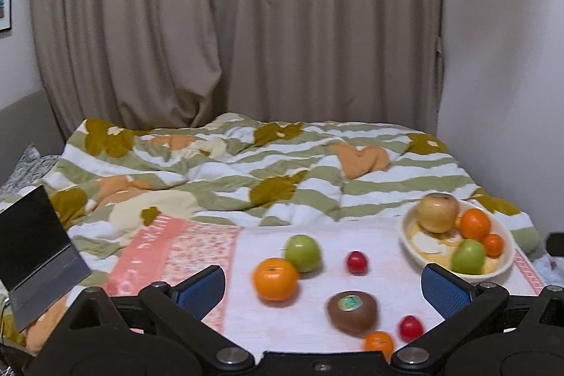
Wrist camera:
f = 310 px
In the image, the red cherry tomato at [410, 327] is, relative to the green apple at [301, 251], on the right.
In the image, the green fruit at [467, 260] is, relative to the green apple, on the right.
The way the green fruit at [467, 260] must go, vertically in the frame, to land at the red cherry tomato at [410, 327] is down.
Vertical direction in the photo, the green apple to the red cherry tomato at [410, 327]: down.
